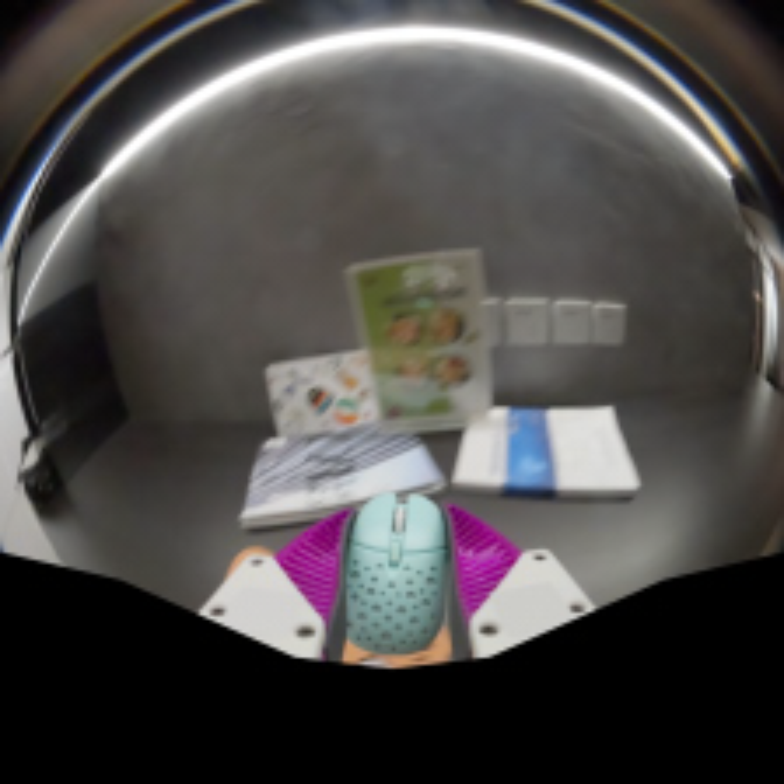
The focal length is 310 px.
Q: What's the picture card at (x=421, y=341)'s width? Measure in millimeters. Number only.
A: 196
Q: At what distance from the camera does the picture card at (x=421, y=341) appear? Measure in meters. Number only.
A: 0.508
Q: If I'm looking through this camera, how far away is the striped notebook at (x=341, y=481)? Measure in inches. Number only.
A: 18.0
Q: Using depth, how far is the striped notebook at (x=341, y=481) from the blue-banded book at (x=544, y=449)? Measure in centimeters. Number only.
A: 33.0
